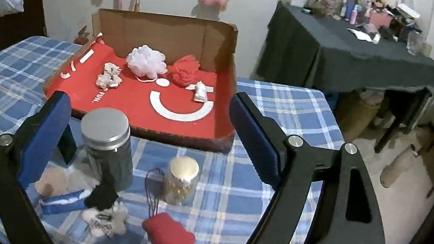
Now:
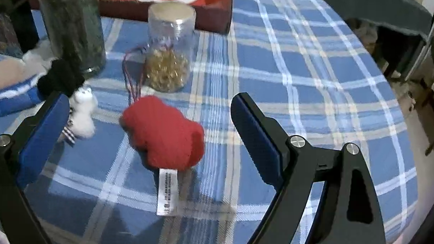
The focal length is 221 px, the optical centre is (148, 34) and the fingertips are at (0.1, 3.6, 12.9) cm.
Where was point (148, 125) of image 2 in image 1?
[160, 231]
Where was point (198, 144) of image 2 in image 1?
out of view
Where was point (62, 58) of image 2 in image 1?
[101, 181]
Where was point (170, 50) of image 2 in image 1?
[180, 185]
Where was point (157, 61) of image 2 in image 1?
[171, 186]
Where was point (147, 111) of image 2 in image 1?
[161, 223]
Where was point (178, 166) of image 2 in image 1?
out of view
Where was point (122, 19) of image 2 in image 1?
[145, 140]
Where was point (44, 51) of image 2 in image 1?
[84, 166]
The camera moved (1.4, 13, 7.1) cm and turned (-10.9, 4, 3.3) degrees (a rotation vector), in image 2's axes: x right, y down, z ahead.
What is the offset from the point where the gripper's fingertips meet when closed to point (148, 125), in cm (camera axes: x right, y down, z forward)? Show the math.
Match in image 1: (160, 231)
Lens distortion: too large to triangulate
Estimated depth ≈ 14.9 cm
Right of the camera ≈ 0.0 cm
Down from the camera ≈ 6.5 cm
Offset = (right, down, depth) - fingertips = (0.0, 6.5, 14.9) - (0.1, 3.6, 12.9) = (-0.1, 2.9, 2.0) cm
Is that point where the fingertips would close? no
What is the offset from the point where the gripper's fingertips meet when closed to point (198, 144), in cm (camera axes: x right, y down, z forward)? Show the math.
Match in image 1: out of view, so can't triangulate
Estimated depth ≈ 13.2 cm
Right of the camera ≈ 3.3 cm
Down from the camera ≈ 7.4 cm
Offset = (right, down, depth) - fingertips = (3.3, 7.4, 13.2) - (0.1, 3.6, 12.9) = (3.2, 3.8, 0.3) cm
Is that point where the fingertips would close? no
